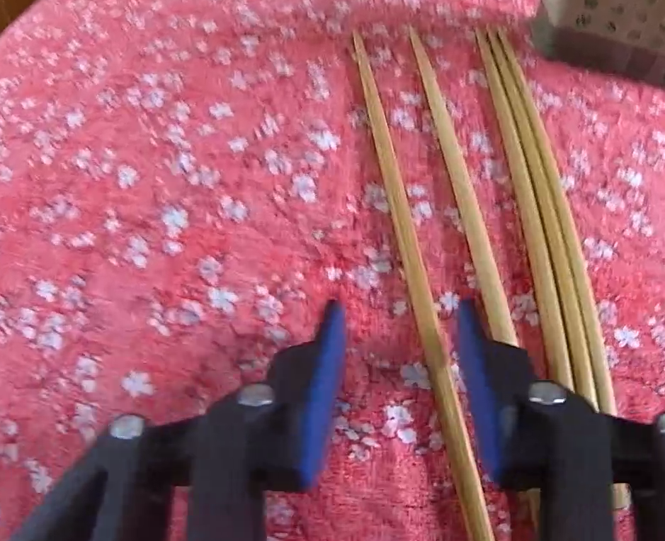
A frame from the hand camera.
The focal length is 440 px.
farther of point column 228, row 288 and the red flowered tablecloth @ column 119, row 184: The red flowered tablecloth @ column 119, row 184
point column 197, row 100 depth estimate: 19.9 cm
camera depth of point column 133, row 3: 26.5 cm
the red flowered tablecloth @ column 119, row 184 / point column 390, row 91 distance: 13.5 cm
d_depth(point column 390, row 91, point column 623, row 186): 3.4 cm
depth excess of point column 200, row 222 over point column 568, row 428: 9.5 cm
